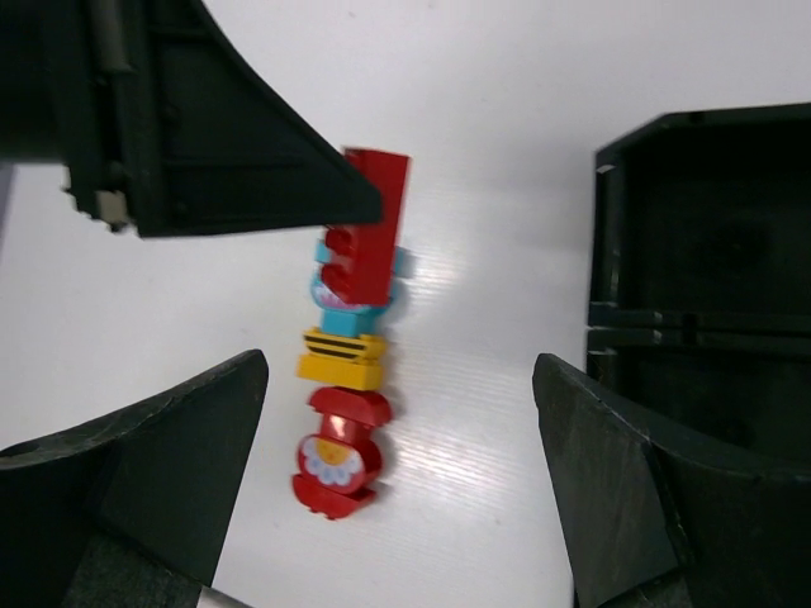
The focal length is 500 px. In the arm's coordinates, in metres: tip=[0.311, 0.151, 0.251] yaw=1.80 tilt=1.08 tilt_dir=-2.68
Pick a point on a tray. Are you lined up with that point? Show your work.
Tray: pixel (710, 253)
Where the gripper would land, going straight down: (543, 373)
Gap right in the picture ≈ 0.113 m
Gap up in the picture ≈ 0.077 m
Picture right, in the arm's axes = (cos(yaw), sin(yaw)) = (cos(1.80), sin(1.80)) = (-0.227, 0.974)
Picture up, in the arm's axes = (-sin(yaw), cos(yaw)) = (-0.974, -0.227)
Move = gap right × picture right + gap up × picture up = 0.113 × (-0.227, 0.974) + 0.077 × (-0.974, -0.227) = (-0.101, 0.093) m
New position = tip + move = (0.311, 0.151) + (-0.101, 0.093) = (0.210, 0.244) m
Distance to move = √((-0.101)² + 0.093²) = 0.137 m
Lined up (within 0.02 m)? 0.137 ≥ 0.02, so no
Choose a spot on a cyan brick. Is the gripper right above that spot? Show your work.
Cyan brick: pixel (347, 321)
Where the gripper would land, going straight down: (543, 373)
Gap right in the picture ≈ -0.145 m
Gap up in the picture ≈ 0.042 m
Picture right, in the arm's axes = (cos(yaw), sin(yaw)) = (cos(1.80), sin(1.80)) = (-0.227, 0.974)
Picture up, in the arm's axes = (-sin(yaw), cos(yaw)) = (-0.974, -0.227)
Move = gap right × picture right + gap up × picture up = -0.145 × (-0.227, 0.974) + 0.042 × (-0.974, -0.227) = (-0.008, -0.151) m
New position = tip + move = (0.311, 0.151) + (-0.008, -0.151) = (0.303, 0.000) m
Distance to move = √((-0.008)² + (-0.151)²) = 0.151 m
Lined up (within 0.02 m)? 0.151 ≥ 0.02, so no
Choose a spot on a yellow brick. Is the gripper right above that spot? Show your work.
Yellow brick: pixel (340, 356)
Where the gripper would land, going straight down: (543, 373)
Gap right in the picture ≈ -0.153 m
Gap up in the picture ≈ 0.014 m
Picture right, in the arm's axes = (cos(yaw), sin(yaw)) = (cos(1.80), sin(1.80)) = (-0.227, 0.974)
Picture up, in the arm's axes = (-sin(yaw), cos(yaw)) = (-0.974, -0.227)
Move = gap right × picture right + gap up × picture up = -0.153 × (-0.227, 0.974) + 0.014 × (-0.974, -0.227) = (0.021, -0.152) m
New position = tip + move = (0.311, 0.151) + (0.021, -0.152) = (0.332, -0.001) m
Distance to move = √(0.021² + (-0.152)²) = 0.153 m
Lined up (within 0.02 m)? 0.153 ≥ 0.02, so no
